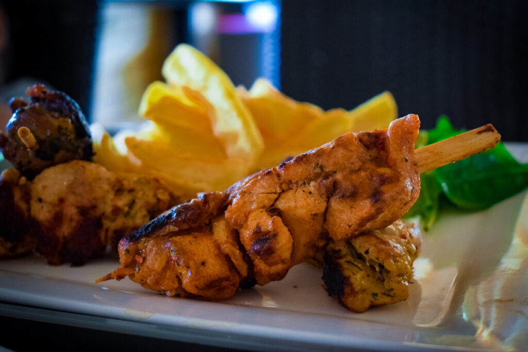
Say the depth of the wooden skewer stick at column 457, row 148.
1. 388 millimeters 2. 257 millimeters 3. 586 millimeters
Answer: 2
So how far away from us is the grilled chicken skewer at column 278, row 216 in this picture?
1. 254 millimeters 2. 552 millimeters 3. 117 millimeters 4. 54 millimeters
Answer: 1
How far do you reckon the wooden skewer stick at column 457, row 148 is from the grilled chicken skewer at column 278, row 216?
1. 72 millimeters 2. 149 millimeters
Answer: 1
Tell me the distance between the camera and the surface at column 54, row 109.
1. 3215 millimeters 2. 1466 millimeters 3. 669 millimeters 4. 305 millimeters
Answer: 4
Say the depth of the surface at column 292, row 224.
1. 167 millimeters 2. 109 millimeters 3. 71 millimeters 4. 256 millimeters
Answer: 4
What's the camera depth reading for the surface at column 353, row 207?
1. 250 millimeters 2. 127 millimeters 3. 65 millimeters
Answer: 1
